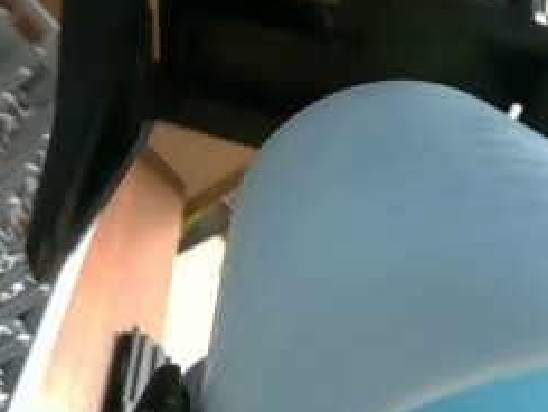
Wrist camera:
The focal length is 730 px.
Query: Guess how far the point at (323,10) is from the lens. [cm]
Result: approximately 18.8 cm
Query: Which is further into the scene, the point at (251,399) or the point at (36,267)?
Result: the point at (36,267)
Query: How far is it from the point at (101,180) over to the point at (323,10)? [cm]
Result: approximately 7.2 cm
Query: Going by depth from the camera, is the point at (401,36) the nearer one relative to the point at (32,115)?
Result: yep
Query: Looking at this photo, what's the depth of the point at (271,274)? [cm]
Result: approximately 10.1 cm
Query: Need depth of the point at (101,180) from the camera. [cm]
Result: approximately 18.3 cm
